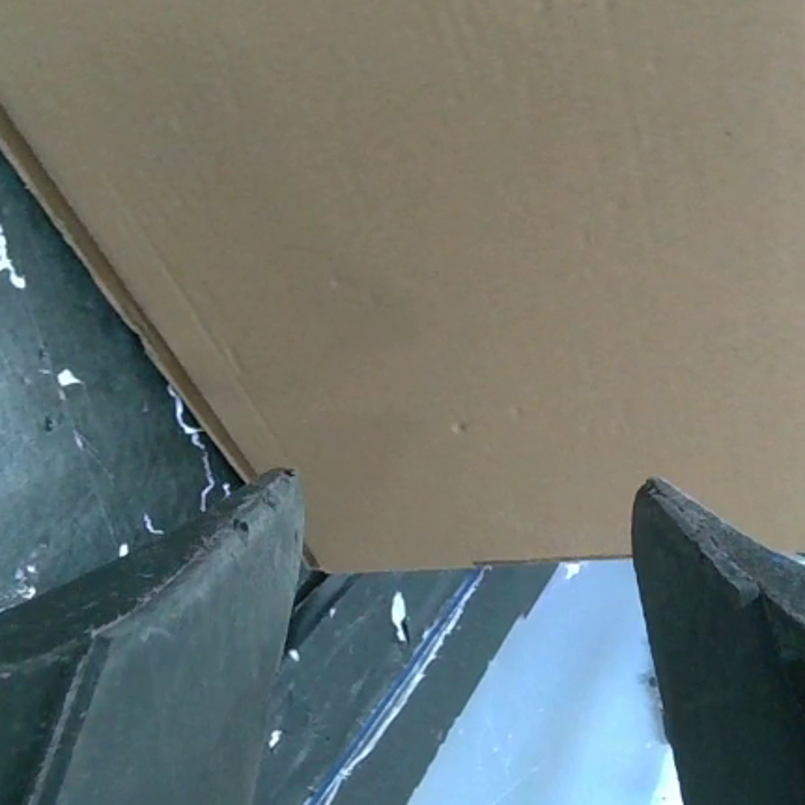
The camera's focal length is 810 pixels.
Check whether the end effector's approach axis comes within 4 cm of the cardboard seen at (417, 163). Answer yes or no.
Yes.
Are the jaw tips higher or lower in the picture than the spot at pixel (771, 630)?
Higher.
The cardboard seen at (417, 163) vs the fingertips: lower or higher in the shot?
Higher.
